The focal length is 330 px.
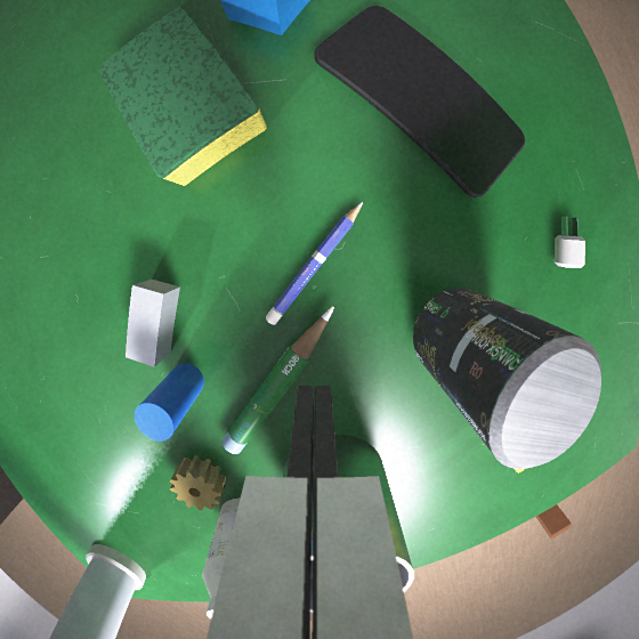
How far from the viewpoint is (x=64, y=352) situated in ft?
0.743

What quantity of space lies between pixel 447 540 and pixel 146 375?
355 millimetres

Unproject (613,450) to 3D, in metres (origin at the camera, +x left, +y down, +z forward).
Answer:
(-0.378, 0.168, 0.275)

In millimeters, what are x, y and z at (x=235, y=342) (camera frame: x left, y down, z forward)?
(60, 17, 227)

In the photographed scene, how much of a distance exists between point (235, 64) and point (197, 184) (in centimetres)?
9.3

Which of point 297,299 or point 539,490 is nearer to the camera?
point 297,299

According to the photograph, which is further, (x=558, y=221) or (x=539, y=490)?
(x=539, y=490)

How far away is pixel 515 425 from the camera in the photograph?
11.0cm

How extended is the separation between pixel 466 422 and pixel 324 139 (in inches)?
9.65

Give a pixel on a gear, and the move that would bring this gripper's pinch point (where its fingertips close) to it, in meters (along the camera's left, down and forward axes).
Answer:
(199,479), offset (0.096, 0.093, 0.090)

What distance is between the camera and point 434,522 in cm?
28.1

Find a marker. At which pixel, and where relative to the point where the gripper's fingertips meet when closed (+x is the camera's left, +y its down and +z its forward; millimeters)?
(274, 387), offset (28, 9, 77)

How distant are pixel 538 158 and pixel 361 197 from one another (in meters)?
0.151

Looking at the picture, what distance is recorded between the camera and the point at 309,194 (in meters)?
0.202

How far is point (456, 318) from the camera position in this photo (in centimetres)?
17.0

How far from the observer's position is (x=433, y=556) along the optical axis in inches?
11.79

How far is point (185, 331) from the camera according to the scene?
8.81 inches

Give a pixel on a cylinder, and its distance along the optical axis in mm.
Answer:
(169,402), 178 mm

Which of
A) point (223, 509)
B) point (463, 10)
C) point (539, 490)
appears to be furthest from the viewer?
point (539, 490)

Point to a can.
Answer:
[509, 374]

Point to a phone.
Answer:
(423, 96)

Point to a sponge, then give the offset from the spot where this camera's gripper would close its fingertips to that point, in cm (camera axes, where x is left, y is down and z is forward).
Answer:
[180, 98], offset (7.8, -16.5, 0.6)

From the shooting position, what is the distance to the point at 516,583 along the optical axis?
1.431 m
